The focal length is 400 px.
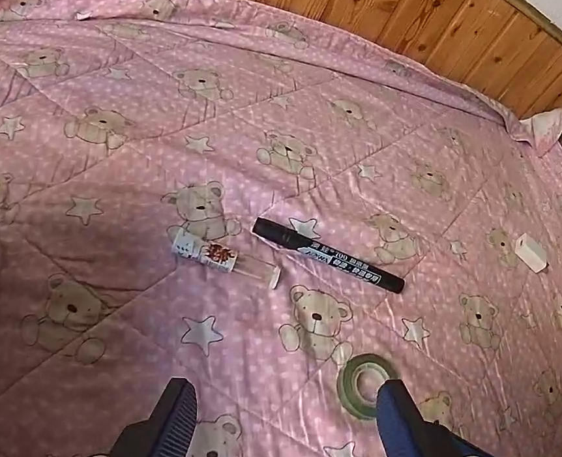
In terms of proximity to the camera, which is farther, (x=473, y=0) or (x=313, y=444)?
(x=473, y=0)

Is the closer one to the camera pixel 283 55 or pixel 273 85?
pixel 273 85

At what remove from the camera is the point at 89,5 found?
39.5 cm

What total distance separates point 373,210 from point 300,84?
194 millimetres

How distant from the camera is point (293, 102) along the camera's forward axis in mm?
438

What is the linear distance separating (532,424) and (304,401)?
24.4cm

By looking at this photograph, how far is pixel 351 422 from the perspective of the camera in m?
0.25

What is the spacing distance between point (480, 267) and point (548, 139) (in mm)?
421

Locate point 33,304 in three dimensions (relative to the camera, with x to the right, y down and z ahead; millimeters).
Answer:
(-162, 44, 222)

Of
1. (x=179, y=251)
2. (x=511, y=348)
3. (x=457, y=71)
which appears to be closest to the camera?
(x=179, y=251)

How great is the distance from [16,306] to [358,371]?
0.24 metres

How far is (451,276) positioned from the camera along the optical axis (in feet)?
1.19

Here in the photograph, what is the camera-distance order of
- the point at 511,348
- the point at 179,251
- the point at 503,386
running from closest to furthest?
the point at 179,251 < the point at 503,386 < the point at 511,348

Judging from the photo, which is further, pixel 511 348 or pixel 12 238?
pixel 511 348

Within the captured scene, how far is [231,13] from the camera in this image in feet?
1.48

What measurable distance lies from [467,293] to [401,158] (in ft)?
0.57

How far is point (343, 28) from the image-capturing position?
0.51 m

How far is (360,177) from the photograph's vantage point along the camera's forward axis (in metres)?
0.40

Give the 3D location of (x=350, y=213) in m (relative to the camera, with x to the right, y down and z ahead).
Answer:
(0.062, -0.014, 0.357)

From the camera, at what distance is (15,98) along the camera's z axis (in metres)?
0.31

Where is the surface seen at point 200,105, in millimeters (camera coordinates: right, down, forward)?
(-80, -124, 383)

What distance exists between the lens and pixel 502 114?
0.61m

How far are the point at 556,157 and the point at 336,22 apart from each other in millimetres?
466
